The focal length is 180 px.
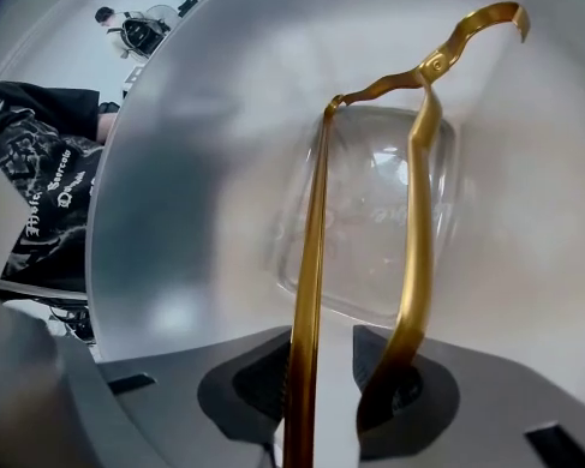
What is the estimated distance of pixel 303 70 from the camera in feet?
1.03

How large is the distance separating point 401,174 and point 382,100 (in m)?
0.14

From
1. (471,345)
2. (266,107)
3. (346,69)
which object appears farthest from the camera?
(266,107)

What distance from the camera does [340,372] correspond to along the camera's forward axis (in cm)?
22.6

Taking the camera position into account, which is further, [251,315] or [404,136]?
[251,315]

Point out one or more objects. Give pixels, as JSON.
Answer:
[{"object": "hanger", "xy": [416, 190]}]

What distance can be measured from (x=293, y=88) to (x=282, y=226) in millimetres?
286

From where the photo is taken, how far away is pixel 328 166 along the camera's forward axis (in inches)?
10.50

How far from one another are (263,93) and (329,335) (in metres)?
0.49

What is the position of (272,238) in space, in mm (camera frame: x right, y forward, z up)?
(-34, 302, -7)

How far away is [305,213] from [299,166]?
8.1 cm

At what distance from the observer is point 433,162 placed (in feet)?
0.68

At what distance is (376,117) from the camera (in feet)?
0.79

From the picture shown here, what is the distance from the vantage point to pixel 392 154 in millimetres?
226

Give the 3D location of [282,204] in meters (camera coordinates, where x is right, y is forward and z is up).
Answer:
(-0.016, 0.297, 0.048)

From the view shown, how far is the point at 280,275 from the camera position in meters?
0.29

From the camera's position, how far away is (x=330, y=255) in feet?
0.83

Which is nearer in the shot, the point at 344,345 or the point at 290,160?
the point at 344,345
